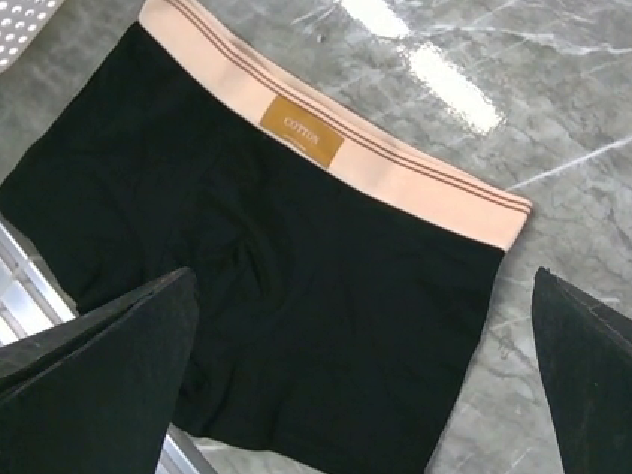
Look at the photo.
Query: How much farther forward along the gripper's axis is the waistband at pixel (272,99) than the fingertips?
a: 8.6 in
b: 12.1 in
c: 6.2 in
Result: a
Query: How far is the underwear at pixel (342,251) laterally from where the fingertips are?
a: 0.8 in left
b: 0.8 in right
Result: a
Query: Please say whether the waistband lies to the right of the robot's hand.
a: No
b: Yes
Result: a
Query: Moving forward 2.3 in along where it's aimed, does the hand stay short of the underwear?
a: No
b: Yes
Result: b
